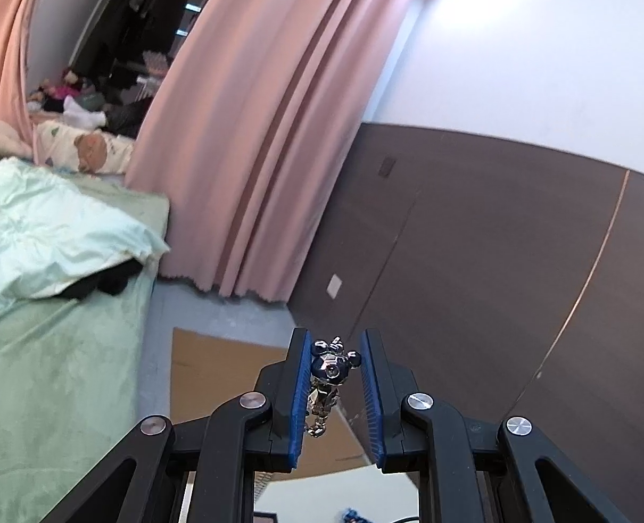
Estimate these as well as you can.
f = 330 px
From the viewpoint of this photo, the silver charm @ (329,364) is 0.4 feet away.
Seen from the camera, the spot at (487,22) lies at a depth of 3.4 feet.
Seen from the camera, the spot at (323,110) lies at a depth of 5.0 feet.
Of the spot at (110,200) and the spot at (295,167), the more remote from the camera is the spot at (295,167).
The distance between the lens and the spot at (372,250) is 4.5 feet.
From where the picture was taken, the spot at (572,379) is about 1.8 feet away.
The segment joining the spot at (110,200) and the silver charm @ (329,364) has a length of 4.6 feet.
